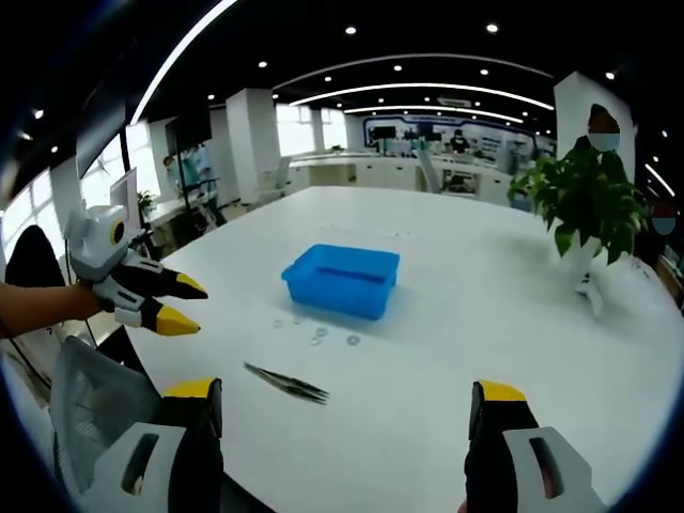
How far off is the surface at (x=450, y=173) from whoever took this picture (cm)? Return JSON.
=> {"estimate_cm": 388.6}
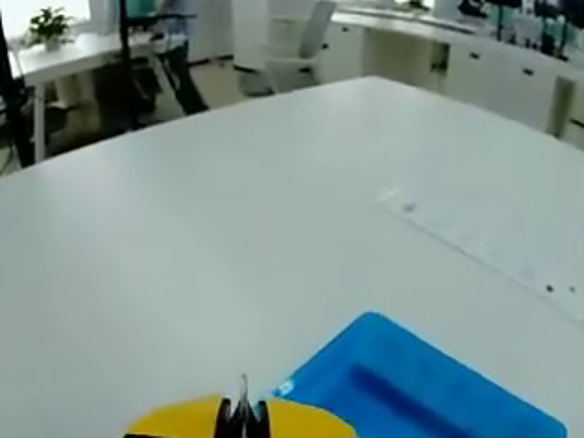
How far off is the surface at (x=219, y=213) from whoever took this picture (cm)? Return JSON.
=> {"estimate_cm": 44.7}
